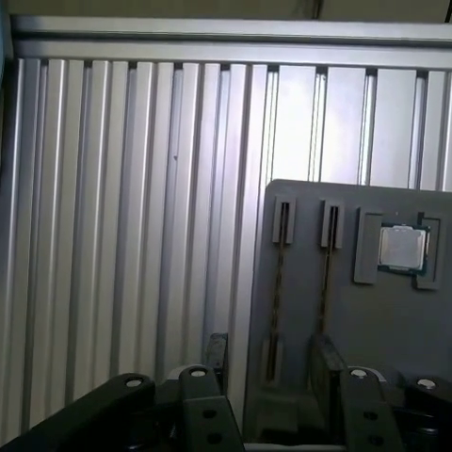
Ignoring the half of the frame that the grey parts tray near column 400, row 322 is missing from, which half remains to look at, left or right?
Right.
If we cropped this photo down to only its right half, would the grey parts tray near column 400, row 322 still be in it?
Yes.
